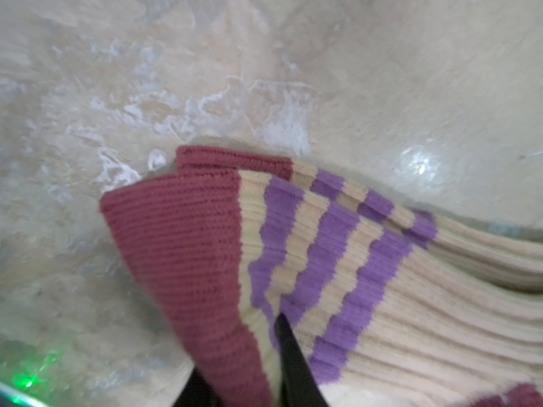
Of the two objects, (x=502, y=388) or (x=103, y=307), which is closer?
(x=103, y=307)

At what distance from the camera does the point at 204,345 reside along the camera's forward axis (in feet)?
0.209

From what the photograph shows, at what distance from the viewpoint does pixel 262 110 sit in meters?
0.081

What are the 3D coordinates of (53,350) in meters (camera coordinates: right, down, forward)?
(-0.087, 0.055, 0.087)

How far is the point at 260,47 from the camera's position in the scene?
77mm

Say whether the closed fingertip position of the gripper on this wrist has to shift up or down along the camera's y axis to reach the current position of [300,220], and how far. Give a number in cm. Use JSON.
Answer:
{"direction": "up", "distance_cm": 4.3}

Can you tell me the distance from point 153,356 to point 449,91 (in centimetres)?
15.5

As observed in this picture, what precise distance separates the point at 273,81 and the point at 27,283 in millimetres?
115

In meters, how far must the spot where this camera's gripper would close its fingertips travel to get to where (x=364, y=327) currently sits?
0.042

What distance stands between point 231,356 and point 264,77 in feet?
0.271

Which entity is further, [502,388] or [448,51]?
[502,388]

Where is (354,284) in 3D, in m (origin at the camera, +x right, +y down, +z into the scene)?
(0.031, 0.029, 0.089)

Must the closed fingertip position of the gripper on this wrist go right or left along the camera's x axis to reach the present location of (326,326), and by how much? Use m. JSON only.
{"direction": "right", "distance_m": 0.027}

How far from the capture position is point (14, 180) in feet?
0.240

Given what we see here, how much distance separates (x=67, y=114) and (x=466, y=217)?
0.158 meters

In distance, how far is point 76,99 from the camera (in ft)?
0.234

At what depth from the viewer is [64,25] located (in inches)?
2.63

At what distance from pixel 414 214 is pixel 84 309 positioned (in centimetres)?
13.3

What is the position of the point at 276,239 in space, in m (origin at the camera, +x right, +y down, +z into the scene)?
(0.001, 0.012, 0.080)

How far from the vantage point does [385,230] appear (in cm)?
8.7

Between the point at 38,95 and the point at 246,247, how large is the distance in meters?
0.083

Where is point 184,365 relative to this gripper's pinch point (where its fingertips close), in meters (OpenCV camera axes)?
(-0.032, 0.017, 0.001)

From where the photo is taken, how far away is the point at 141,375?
0.311 ft

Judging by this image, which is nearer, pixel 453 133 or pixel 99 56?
pixel 99 56

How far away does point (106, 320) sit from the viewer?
0.288ft
